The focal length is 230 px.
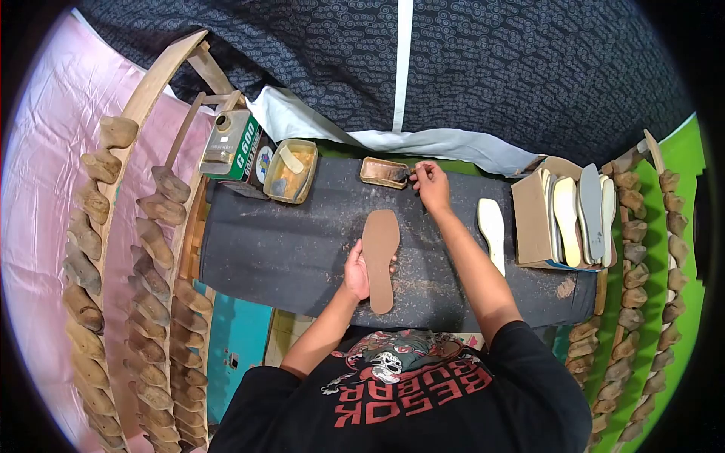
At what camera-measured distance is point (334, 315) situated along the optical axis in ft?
1.575

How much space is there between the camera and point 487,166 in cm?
88.9

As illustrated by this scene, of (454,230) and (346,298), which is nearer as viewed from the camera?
(454,230)

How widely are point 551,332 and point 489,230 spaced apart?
2.436 ft

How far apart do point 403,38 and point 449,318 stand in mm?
703

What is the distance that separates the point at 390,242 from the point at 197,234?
2.127 feet

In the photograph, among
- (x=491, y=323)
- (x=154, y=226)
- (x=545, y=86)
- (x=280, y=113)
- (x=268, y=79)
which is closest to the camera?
(x=491, y=323)

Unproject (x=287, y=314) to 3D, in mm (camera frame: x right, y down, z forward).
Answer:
(-446, 570, 1408)

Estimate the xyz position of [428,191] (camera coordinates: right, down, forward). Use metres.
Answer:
(0.160, -0.079, 0.492)

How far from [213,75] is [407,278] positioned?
831mm

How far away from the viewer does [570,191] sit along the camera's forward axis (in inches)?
16.76

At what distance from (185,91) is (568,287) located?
5.023 ft

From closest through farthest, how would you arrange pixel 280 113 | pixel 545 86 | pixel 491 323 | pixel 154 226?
pixel 491 323 → pixel 545 86 → pixel 154 226 → pixel 280 113

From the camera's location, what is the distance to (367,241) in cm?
52.9

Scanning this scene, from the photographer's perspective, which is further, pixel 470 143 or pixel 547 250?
pixel 470 143

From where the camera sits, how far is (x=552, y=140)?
568 mm

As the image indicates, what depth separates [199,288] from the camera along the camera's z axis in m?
0.879

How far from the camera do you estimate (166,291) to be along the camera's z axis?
1.427ft

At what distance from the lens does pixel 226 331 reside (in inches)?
33.63

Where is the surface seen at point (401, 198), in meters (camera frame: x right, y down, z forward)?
(0.128, -0.081, 0.651)

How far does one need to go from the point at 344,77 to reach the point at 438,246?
1.720 feet

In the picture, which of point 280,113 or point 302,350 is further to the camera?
point 280,113

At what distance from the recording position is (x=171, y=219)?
1.513 ft
